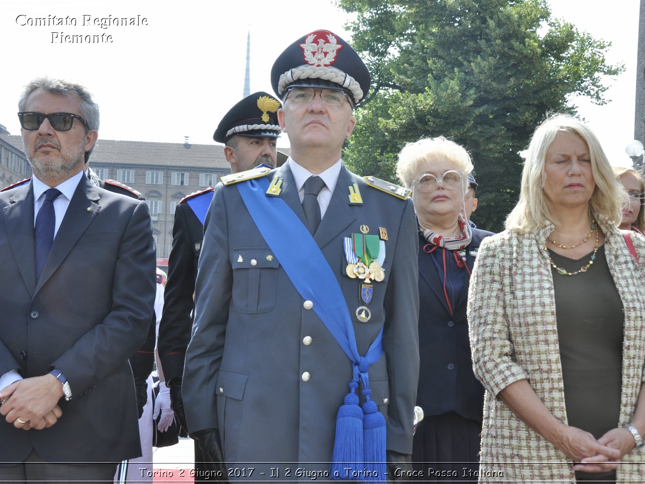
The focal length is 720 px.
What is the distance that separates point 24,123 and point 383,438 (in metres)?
2.32

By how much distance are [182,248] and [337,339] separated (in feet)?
5.16

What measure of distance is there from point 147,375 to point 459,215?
2.20 m

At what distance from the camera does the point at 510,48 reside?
2066 cm

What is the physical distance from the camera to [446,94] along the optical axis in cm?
2011

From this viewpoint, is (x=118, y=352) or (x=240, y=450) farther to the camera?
(x=118, y=352)

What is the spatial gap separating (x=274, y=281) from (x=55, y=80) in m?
1.69

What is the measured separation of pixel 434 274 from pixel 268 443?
1603mm

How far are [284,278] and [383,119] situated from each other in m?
19.9

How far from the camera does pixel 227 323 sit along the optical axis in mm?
2855

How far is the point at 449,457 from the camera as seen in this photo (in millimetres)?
3657

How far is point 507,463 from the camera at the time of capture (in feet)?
10.2

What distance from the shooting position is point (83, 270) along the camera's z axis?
3290 millimetres

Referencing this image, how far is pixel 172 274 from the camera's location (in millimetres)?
4019

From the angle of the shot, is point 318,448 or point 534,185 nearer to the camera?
point 318,448

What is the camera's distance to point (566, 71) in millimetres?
21319

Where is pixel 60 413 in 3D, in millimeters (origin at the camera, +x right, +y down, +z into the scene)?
(-1131, 740, 3097)

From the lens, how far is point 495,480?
314cm

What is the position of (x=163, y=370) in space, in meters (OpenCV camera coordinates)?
(-0.86, 0.69, 3.88)

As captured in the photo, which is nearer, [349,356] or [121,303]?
[349,356]

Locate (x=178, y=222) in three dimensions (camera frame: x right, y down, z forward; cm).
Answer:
(-84, -11, 417)
